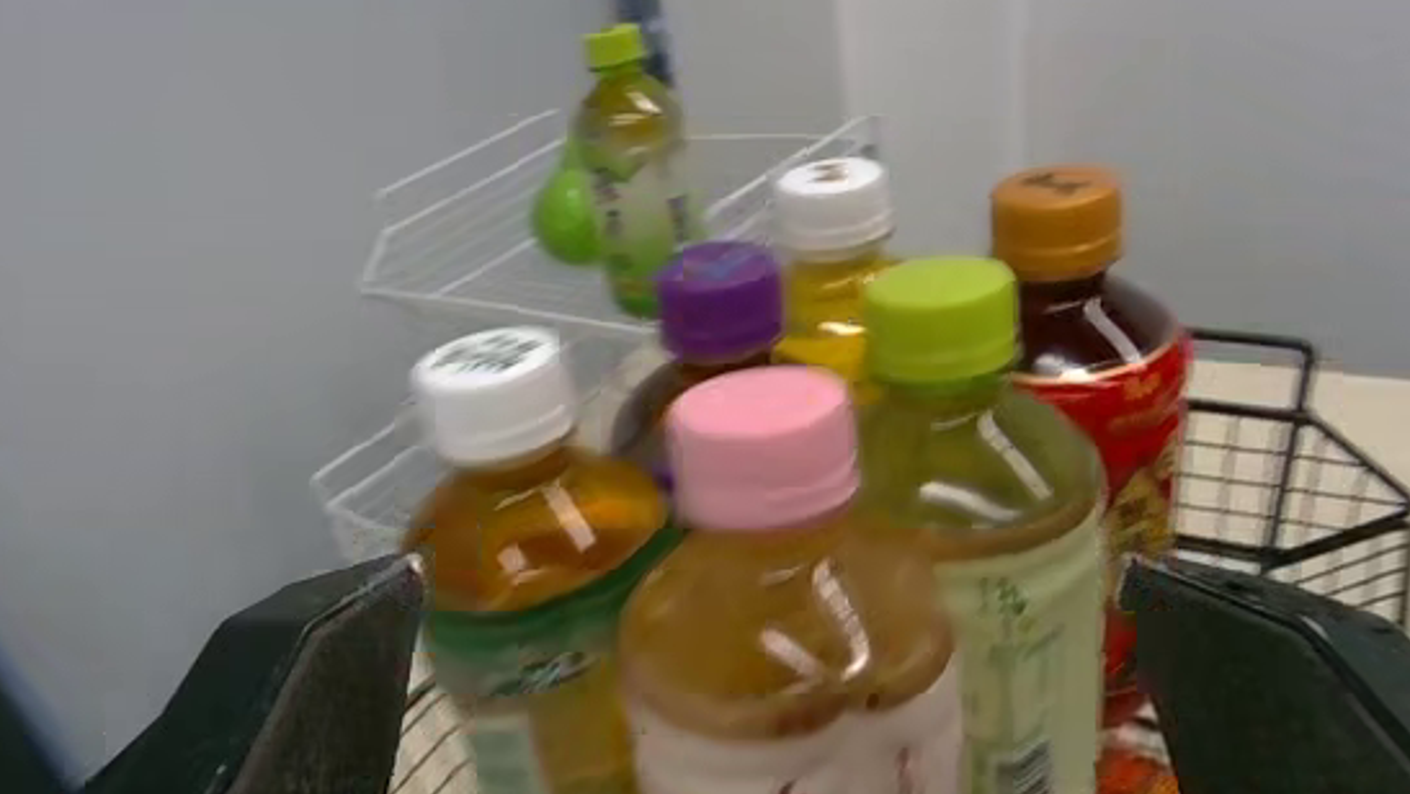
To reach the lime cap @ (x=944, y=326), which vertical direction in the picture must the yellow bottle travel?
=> up
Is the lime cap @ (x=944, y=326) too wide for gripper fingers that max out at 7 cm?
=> nope
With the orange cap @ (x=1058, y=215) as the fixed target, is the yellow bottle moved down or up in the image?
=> up
